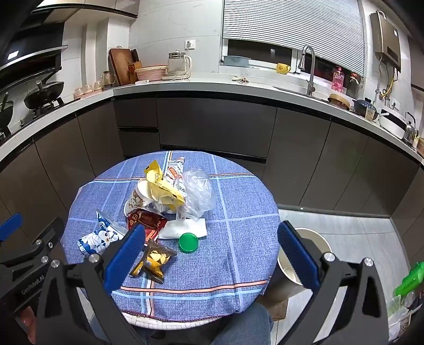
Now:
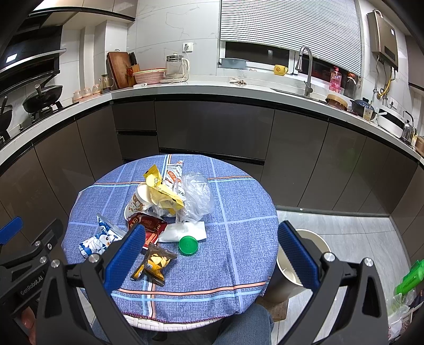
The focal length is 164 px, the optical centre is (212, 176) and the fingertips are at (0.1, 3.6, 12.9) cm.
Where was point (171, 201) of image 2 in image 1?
[171, 197]
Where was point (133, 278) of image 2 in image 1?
[132, 275]
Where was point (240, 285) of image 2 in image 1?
[240, 283]
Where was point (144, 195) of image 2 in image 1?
[144, 191]
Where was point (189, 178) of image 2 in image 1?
[190, 174]
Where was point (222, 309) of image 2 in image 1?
[222, 308]
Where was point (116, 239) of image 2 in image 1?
[115, 235]
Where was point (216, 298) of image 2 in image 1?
[216, 297]
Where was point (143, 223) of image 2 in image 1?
[143, 220]
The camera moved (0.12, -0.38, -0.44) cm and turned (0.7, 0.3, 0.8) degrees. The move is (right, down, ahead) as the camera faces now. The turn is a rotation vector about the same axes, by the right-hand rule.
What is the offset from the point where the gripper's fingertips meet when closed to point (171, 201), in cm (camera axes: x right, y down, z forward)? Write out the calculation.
Same point in image 1: (171, 197)
Lens distortion: small
Corrected for the turn = (171, 197) rotated by (-0.7, -0.3, -0.8) degrees = (170, 200)
Parallax in x = 170 - 171 = -1 px, too small to triangulate
Depth by eye ≈ 27.7 cm
Right of the camera ≈ -7.2 cm
Down from the camera ≈ 4.4 cm
From the fingertips = (right, down, depth) - fingertips = (-7.2, 4.4, 27.7) - (0.1, 3.6, 12.9) = (-7.3, 0.8, 14.8) cm
Would closing now pinch that exact spot? no
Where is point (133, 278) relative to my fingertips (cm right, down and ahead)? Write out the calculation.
Same point in image 1: (132, 275)
Lens distortion: too large to triangulate
Depth by eye ≈ 22.1 cm
Right of the camera ≈ -14.0 cm
Down from the camera ≈ 18.0 cm
From the fingertips = (right, down, depth) - fingertips = (-14.0, 18.0, 22.1) - (0.1, 3.6, 12.9) = (-14.1, 14.4, 9.2) cm
Would closing now pinch that exact spot? no
